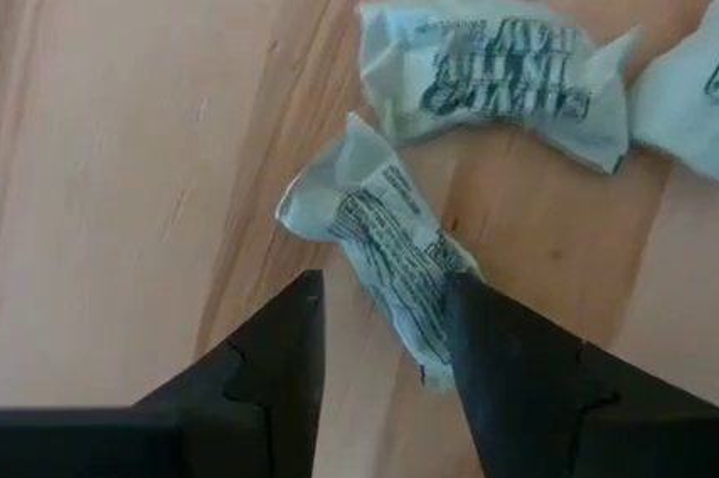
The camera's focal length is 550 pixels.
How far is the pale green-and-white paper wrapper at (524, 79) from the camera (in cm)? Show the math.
True size: about 5.1 cm
Endpoints: (359, 57), (623, 93)
Size in pixels = sqrt((623 - 359)^2 + (93 - 57)^2) = 266 px
Depth = focal length * true size / size in pixels = 550 * 5.1 / 266 = 10.5 cm
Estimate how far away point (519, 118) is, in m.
0.11
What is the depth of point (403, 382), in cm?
11.6
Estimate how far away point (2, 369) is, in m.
0.12
